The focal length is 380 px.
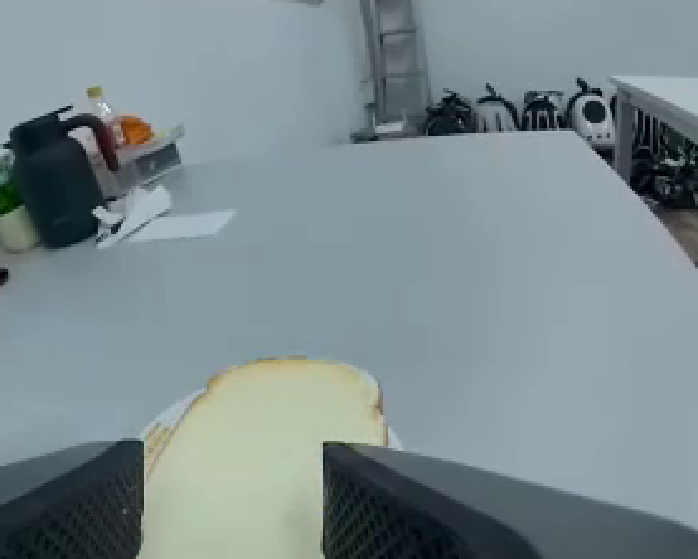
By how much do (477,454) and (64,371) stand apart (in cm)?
31.0

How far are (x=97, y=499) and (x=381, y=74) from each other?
3624 mm

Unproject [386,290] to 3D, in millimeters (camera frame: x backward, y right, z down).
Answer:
(-323, 31, 9)

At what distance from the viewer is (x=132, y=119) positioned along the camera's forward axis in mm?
771

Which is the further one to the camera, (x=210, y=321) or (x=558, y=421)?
(x=210, y=321)

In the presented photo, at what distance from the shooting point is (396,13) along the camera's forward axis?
2.909 metres

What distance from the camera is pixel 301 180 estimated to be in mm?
603

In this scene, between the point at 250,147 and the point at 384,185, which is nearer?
the point at 384,185

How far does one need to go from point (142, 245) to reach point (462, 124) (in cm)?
270.3

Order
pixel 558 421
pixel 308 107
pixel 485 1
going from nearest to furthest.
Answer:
pixel 558 421 → pixel 308 107 → pixel 485 1

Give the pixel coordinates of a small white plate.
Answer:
(170, 414)

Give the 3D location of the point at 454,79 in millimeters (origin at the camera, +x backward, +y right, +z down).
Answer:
(-3070, 959, -1642)

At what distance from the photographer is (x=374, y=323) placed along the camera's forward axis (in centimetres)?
29.0

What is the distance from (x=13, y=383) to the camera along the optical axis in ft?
0.800

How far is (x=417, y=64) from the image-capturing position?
307.9 centimetres

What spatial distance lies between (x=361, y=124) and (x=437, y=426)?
3.233 metres

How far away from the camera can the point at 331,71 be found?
2.487 meters

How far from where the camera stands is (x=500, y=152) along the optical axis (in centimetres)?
59.0
